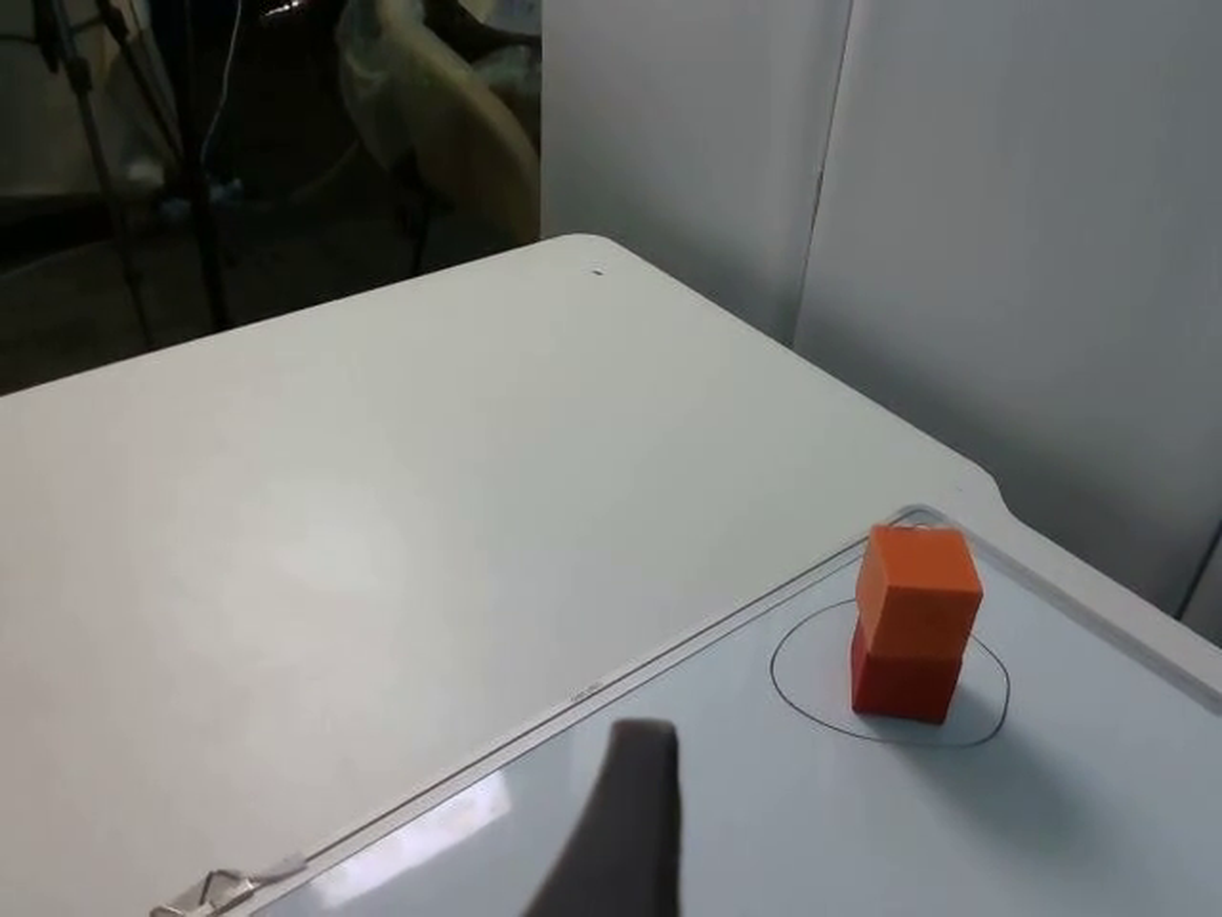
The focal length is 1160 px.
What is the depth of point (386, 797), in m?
0.60
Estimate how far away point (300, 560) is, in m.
0.73
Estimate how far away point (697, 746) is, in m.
0.63
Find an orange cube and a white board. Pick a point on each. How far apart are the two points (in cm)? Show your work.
Orange cube: at (919, 583), depth ≈ 58.8 cm
White board: at (1079, 807), depth ≈ 61.2 cm
Gap across the image ≈ 14.8 cm
Depth gap = 61.2 - 58.8 = 2.4 cm
Distance = √(gap across the image² + depth gap²) = √(14.8² + 2.4²) = 15.0 cm
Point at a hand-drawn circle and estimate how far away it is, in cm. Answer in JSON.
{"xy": [808, 667], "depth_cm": 67.8}
